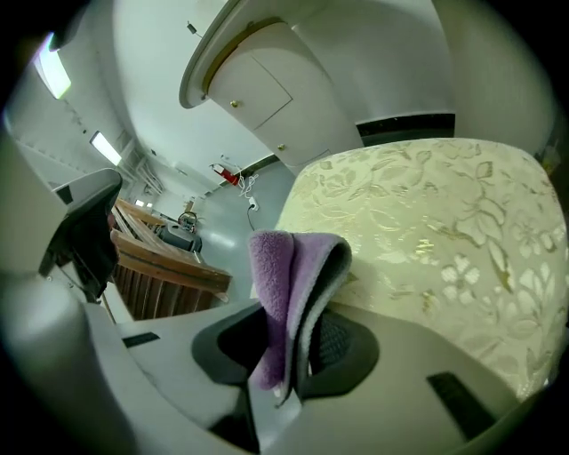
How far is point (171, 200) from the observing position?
169.96 inches

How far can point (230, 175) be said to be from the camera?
187.9cm

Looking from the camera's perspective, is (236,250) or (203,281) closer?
(203,281)

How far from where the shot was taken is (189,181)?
3.15 meters

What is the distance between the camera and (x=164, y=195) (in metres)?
4.11

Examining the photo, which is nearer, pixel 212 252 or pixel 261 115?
pixel 261 115

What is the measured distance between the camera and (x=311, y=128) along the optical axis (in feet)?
1.25

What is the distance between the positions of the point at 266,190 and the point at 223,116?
0.79 metres

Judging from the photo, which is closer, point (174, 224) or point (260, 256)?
point (260, 256)

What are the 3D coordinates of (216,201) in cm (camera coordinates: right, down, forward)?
(-134.2, -55.2, 243.6)

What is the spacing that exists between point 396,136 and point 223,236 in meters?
1.73

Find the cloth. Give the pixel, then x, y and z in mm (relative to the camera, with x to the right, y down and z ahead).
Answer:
[293,275], at (6, 30, 83)

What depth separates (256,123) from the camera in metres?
0.38

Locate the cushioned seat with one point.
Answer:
(427, 222)

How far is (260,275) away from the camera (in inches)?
3.14

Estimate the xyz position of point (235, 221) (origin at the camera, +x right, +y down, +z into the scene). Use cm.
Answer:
(-53.7, -8.3, 139.3)

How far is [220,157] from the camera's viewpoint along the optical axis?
1.60 m

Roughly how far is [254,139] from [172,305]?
1.79 m

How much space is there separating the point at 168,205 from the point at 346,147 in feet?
20.22
